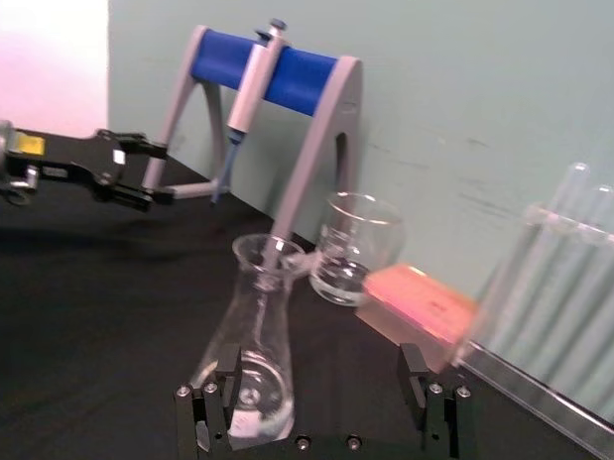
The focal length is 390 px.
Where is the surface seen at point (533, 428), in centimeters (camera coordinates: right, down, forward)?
(21.2, 18.7, 36.4)

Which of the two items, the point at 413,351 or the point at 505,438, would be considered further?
the point at 505,438

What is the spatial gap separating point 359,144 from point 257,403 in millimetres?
385

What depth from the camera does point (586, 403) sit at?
400 millimetres

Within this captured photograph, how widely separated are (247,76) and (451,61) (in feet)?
0.78

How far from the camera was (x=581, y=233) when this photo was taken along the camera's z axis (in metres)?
0.36

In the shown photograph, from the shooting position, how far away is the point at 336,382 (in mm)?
364

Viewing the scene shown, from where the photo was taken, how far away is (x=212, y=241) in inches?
21.85

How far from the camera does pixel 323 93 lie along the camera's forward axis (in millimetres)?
427

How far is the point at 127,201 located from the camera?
0.39 meters

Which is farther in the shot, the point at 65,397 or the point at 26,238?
the point at 26,238

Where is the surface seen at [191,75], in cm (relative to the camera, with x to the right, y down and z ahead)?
(-17.3, -23.2, 58.4)

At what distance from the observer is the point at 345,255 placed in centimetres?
45.6

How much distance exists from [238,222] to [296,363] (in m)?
0.31

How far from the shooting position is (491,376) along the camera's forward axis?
0.41 m

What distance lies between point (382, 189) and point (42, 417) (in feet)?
1.40

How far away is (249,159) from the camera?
699mm

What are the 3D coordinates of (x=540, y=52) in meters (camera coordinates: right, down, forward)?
(0.226, -0.173, 0.378)

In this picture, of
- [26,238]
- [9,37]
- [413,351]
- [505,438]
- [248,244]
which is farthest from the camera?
[9,37]

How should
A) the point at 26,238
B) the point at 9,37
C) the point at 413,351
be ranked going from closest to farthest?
the point at 413,351 → the point at 26,238 → the point at 9,37

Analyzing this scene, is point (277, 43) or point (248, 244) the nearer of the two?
point (248, 244)

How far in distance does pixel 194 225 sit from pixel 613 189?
504 millimetres

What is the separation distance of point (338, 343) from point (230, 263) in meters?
0.18
